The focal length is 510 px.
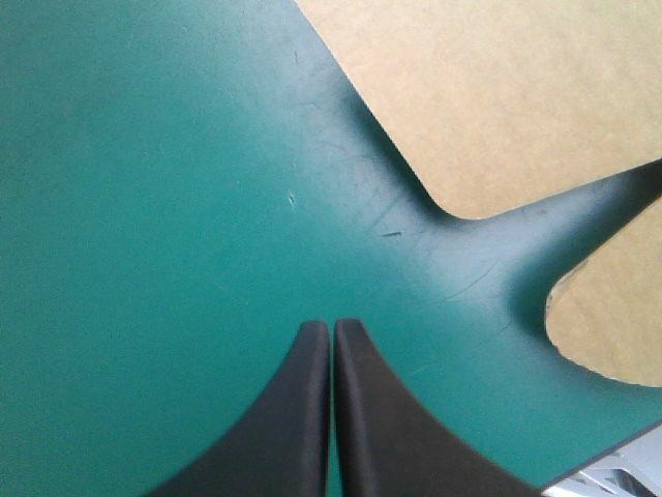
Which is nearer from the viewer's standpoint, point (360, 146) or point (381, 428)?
point (381, 428)

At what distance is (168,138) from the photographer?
0.249m

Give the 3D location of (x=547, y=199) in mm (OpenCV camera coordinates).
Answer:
(95, -10, 222)

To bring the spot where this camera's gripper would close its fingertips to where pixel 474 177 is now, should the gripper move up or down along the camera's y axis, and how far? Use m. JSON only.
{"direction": "up", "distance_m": 0.049}

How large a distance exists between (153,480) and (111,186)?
5.50 inches

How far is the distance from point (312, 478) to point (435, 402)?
17.6cm

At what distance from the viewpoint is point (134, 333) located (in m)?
0.244

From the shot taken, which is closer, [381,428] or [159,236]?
[381,428]

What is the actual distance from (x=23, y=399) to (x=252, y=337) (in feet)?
0.387

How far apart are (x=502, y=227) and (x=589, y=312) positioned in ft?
0.160

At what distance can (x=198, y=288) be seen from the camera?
242 mm

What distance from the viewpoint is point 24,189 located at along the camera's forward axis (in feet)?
0.843

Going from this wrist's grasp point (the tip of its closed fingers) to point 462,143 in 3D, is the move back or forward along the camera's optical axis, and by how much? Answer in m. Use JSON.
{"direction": "forward", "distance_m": 0.077}

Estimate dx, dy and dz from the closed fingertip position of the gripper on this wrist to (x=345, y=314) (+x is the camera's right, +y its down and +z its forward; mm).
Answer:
(7, 10, 111)

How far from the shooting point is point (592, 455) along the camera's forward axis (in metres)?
0.213

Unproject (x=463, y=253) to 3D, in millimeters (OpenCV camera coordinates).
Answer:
(60, 14, 226)

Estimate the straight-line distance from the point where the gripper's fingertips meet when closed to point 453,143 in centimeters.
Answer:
11.0

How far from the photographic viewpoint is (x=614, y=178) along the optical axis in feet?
0.719

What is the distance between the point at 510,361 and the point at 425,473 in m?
0.175

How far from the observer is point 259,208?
0.788 feet

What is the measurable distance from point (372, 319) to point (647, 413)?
0.384 ft

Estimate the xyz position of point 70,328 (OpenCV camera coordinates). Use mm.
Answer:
(-124, 51, 249)

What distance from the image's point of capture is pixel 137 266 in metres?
0.246

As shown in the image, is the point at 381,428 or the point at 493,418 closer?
the point at 381,428

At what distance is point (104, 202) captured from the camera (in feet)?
0.822
